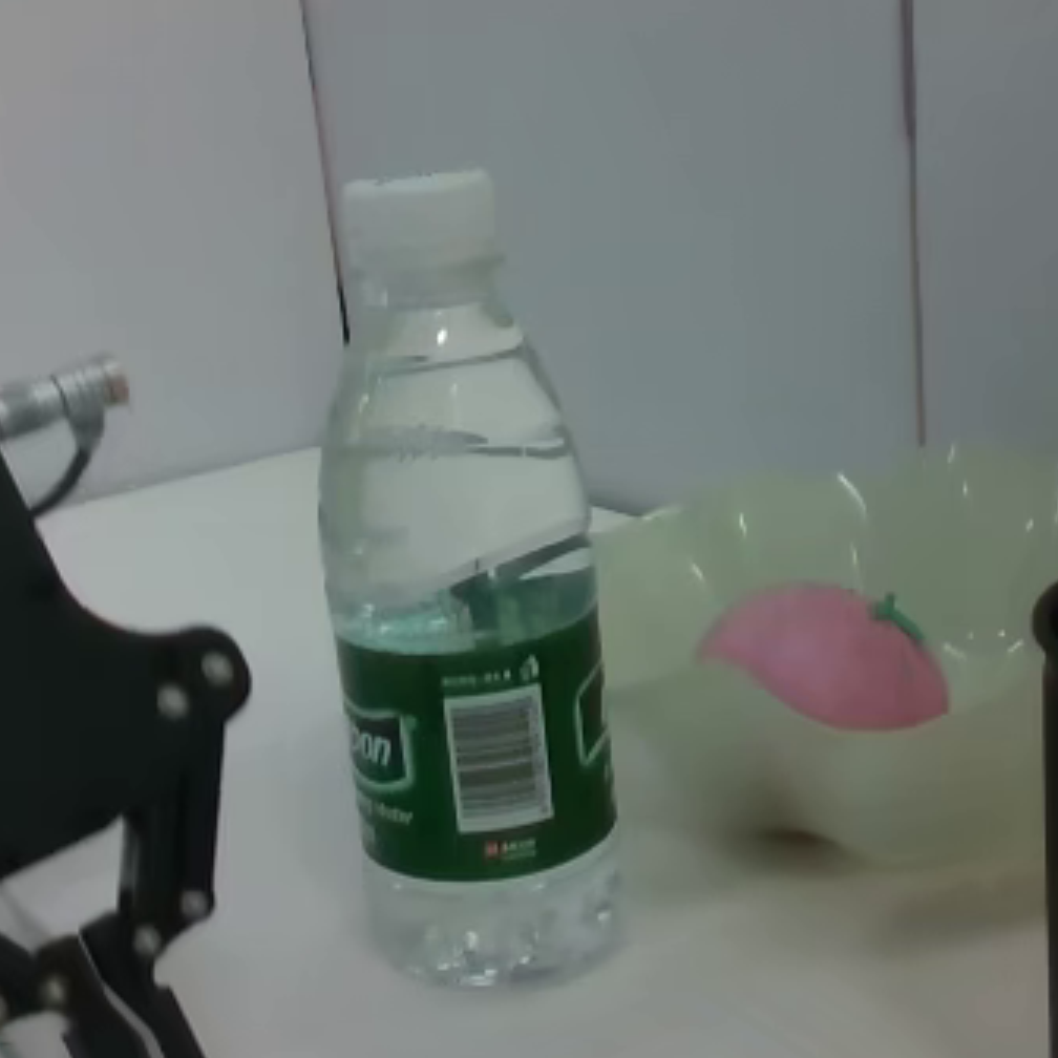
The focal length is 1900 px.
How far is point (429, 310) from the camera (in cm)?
39.4
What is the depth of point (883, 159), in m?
0.632
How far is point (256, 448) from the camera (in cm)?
95.8
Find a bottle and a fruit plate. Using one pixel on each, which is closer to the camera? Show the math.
Bottle: at (458, 514), depth ~ 39.6 cm
Fruit plate: at (968, 530), depth ~ 58.5 cm
Depths: 39.6 < 58.5
Closer to the camera: bottle
